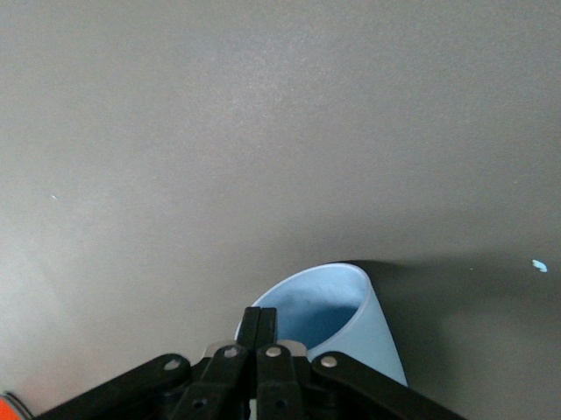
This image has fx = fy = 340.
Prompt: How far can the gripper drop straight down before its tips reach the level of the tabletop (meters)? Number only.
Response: 0.072

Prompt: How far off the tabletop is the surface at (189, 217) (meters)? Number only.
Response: 0.000

